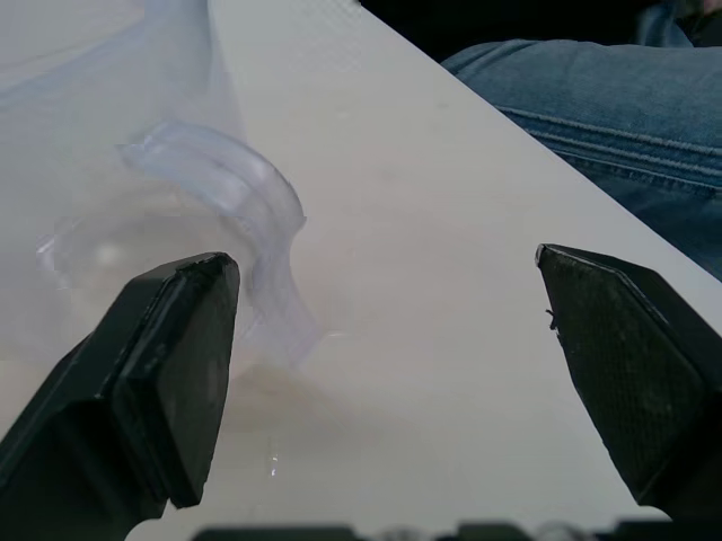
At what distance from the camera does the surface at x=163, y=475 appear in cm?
6.4

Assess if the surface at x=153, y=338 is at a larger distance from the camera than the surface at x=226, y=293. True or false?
False

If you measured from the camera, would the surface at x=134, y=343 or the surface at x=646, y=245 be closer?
surface at x=134, y=343

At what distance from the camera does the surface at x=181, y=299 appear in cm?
6.9

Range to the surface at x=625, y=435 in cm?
7.0

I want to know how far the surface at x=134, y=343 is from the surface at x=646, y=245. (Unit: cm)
18.2

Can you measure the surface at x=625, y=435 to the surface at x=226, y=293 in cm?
7.6

